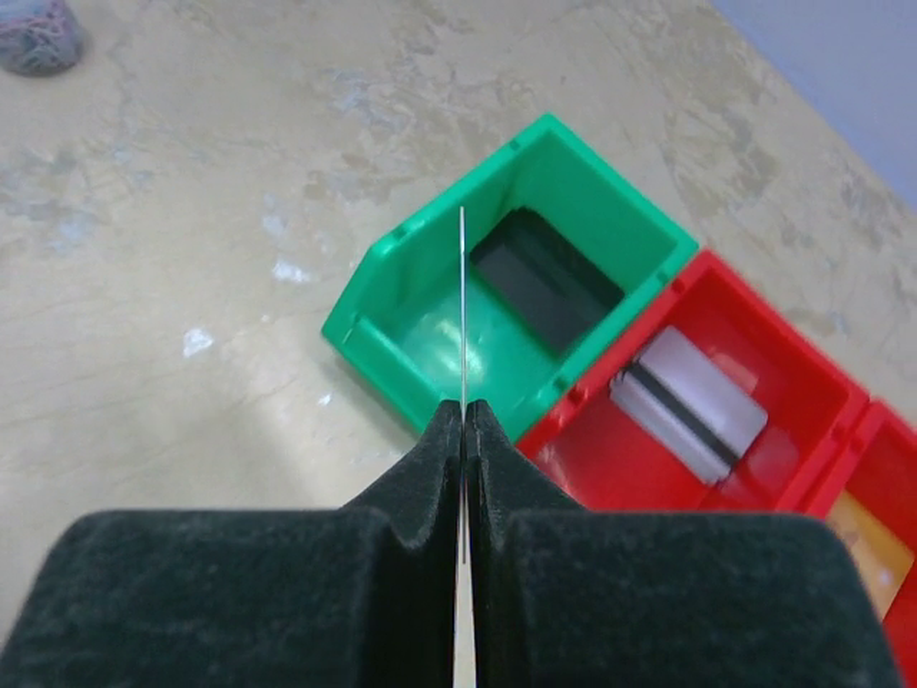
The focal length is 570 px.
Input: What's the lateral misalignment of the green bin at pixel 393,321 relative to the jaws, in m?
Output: Close to 0.045 m to the left.
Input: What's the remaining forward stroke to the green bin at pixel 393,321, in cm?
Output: Looks like 15.5 cm.
